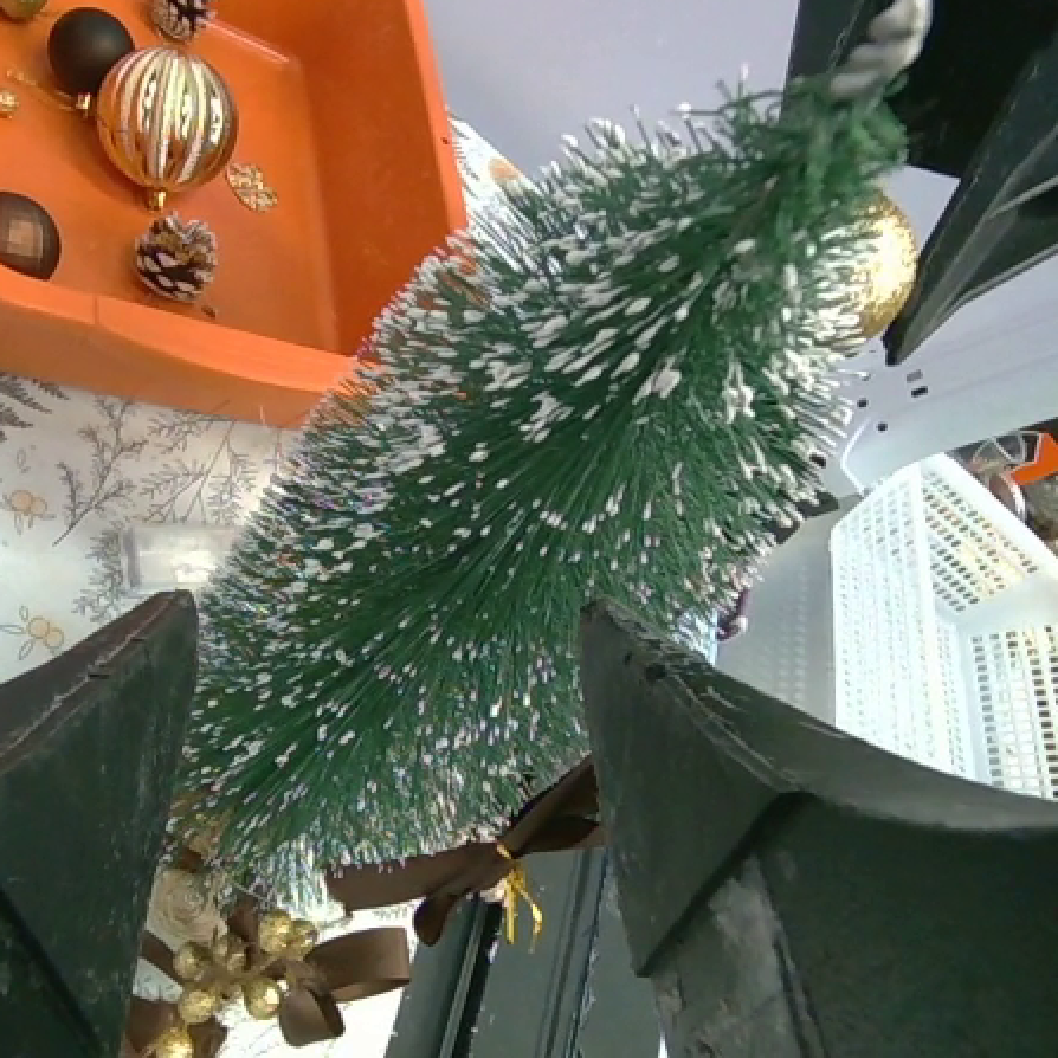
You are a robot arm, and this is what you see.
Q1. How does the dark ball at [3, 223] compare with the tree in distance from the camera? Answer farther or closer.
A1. farther

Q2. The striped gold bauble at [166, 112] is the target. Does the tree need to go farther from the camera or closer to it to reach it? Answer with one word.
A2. farther

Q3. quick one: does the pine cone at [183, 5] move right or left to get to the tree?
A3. right

